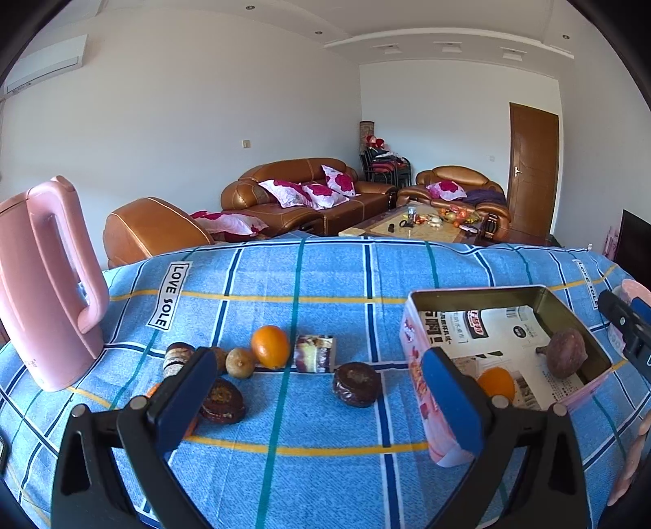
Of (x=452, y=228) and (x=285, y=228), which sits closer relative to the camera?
(x=452, y=228)

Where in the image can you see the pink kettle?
[49,285]

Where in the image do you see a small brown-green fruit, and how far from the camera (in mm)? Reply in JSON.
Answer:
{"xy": [240, 363], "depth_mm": 192}

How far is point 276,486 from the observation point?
0.376 feet

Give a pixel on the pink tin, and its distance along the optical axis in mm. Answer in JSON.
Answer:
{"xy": [414, 354], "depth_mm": 186}

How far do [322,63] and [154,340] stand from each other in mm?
4075

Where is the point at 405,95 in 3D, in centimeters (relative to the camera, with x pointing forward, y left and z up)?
(317.7, -148.2, 307.9)

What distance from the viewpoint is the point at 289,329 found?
0.245 m

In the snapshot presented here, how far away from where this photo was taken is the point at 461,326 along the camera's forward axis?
230 millimetres

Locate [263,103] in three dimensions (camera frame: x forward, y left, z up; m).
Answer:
(2.265, 0.618, 1.984)

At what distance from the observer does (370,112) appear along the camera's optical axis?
11.958 ft

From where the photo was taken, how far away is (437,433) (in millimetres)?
125

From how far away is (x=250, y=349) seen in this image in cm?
21.2

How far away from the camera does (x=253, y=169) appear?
238.5 cm

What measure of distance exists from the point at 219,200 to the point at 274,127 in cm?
110.5

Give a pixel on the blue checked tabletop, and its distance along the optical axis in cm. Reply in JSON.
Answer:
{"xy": [325, 411], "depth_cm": 16.9}

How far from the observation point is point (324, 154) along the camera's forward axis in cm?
327.8

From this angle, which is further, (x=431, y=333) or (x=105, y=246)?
(x=105, y=246)

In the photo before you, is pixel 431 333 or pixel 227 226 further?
pixel 227 226

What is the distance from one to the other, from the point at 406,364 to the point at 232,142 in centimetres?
263.8

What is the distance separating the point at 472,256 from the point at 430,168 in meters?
4.022
